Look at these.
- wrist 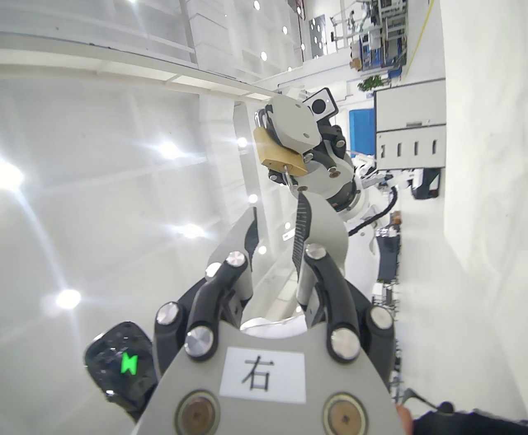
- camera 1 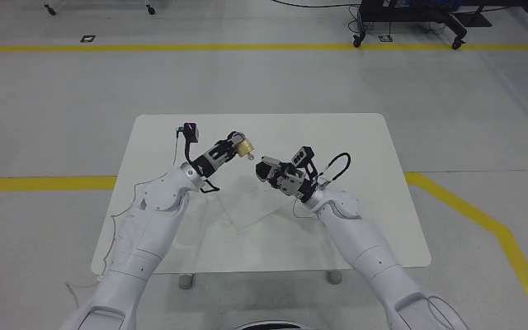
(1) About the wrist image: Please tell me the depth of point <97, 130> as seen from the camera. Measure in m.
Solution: 2.81 m
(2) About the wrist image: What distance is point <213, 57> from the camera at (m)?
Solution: 4.08 m
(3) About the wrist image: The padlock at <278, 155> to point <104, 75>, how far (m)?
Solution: 3.89 m
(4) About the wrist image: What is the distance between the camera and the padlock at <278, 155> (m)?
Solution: 0.15 m
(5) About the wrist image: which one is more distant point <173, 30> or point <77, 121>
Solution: point <173, 30>
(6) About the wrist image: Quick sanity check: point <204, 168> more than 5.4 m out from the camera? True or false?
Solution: false
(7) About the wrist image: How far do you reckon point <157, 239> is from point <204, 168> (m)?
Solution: 1.67 m
